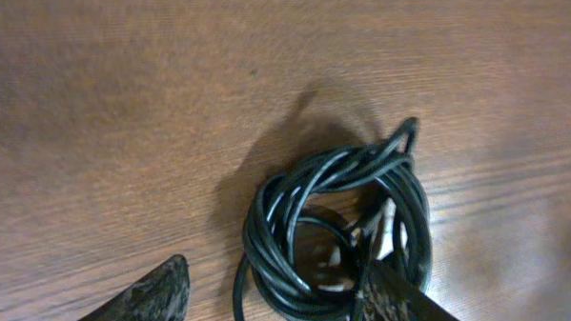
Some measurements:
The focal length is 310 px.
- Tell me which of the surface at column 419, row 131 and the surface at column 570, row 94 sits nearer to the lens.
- the surface at column 419, row 131
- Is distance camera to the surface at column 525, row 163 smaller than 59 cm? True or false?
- true
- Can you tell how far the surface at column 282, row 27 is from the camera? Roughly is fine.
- about 19 cm
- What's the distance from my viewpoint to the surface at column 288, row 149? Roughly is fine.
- about 19 cm
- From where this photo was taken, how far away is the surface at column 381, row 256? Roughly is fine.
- about 21 cm
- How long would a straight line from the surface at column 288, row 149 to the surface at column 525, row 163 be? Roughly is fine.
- about 20 cm
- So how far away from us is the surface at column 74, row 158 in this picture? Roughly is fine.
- about 15 cm
